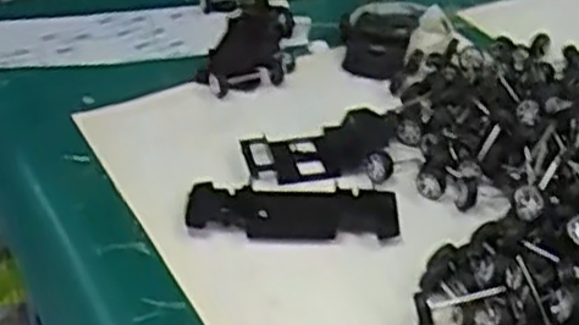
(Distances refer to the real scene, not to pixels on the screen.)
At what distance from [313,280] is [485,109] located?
18.8 centimetres

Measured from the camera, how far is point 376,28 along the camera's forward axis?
694 millimetres

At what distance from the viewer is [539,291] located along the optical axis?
1.448 ft

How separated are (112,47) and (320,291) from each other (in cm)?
32.3

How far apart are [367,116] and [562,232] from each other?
0.170 m

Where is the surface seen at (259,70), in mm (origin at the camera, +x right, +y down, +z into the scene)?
(-22, -68, 655)

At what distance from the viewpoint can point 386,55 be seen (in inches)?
26.86

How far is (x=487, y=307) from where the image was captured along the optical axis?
1.489ft

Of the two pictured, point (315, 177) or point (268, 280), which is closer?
point (268, 280)

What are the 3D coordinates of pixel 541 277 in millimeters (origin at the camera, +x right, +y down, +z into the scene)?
(127, 58, 444)

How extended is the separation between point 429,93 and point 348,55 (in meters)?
0.081

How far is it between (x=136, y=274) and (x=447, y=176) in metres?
0.199

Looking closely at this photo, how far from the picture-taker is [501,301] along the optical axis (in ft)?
1.478

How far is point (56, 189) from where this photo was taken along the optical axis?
0.571 metres

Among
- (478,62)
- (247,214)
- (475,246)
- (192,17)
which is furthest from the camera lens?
(192,17)

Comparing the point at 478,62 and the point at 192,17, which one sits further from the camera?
the point at 192,17

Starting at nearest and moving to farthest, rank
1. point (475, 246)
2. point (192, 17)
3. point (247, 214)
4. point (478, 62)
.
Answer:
point (475, 246), point (247, 214), point (478, 62), point (192, 17)

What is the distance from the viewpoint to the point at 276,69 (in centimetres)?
64.8

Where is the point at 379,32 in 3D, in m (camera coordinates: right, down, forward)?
(0.070, -0.102, 0.692)

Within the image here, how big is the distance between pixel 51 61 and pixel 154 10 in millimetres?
104

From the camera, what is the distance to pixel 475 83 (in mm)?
628

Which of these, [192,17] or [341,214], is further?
[192,17]

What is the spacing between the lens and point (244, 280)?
48.8 centimetres
